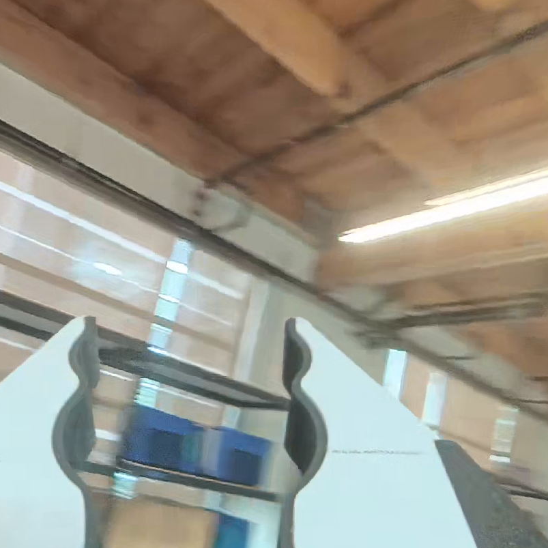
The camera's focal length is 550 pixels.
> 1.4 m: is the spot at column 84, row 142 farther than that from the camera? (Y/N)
Y
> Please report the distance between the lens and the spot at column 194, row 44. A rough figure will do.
3.3 m.
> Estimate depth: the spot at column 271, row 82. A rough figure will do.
The camera is 3.5 m from the spot at column 271, row 82.
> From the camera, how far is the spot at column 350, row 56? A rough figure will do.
3.1 m from the camera.
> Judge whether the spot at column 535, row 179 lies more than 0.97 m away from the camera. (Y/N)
Y
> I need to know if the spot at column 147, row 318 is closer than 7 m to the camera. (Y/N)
Y
